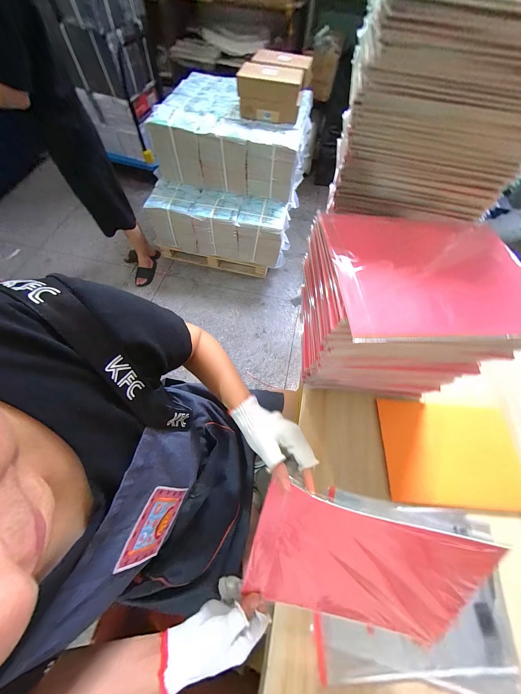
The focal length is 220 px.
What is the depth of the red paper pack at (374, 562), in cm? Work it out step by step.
Endpoints: (261, 508), (490, 576)
Real size: about 33.4 cm
Apparent size = sqrt((490 - 261)^2 + (576 - 508)^2) = 239 px
Distance from the camera = focal length * real size / apparent size = 220 * 33.4 / 239 = 30.7 cm
